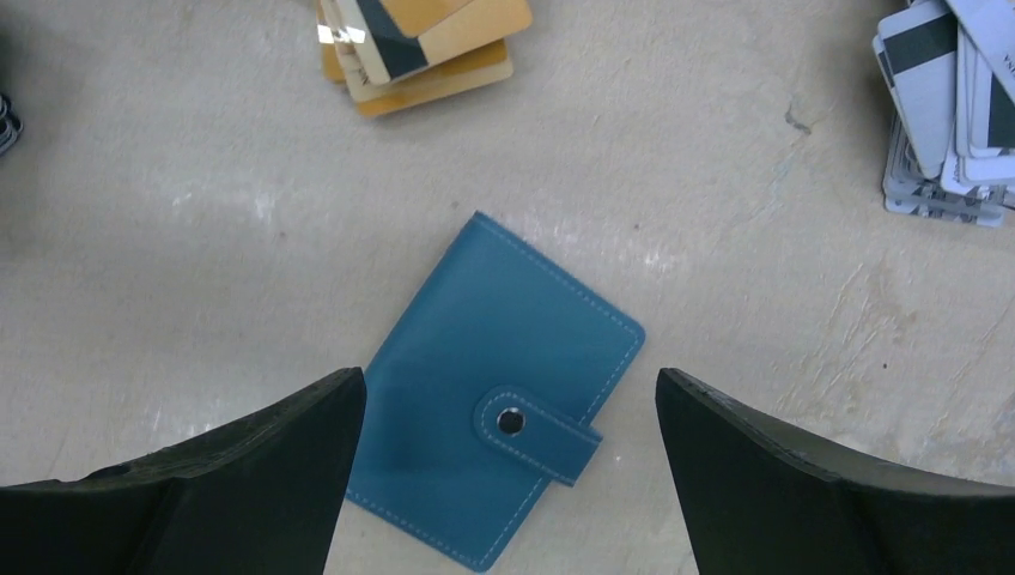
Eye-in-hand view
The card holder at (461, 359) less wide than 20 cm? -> yes
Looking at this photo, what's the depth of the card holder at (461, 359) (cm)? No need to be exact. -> Estimated at 17 cm.
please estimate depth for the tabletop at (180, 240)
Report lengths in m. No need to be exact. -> 0.18 m or so.
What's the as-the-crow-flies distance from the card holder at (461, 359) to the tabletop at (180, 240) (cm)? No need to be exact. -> Close to 11 cm.
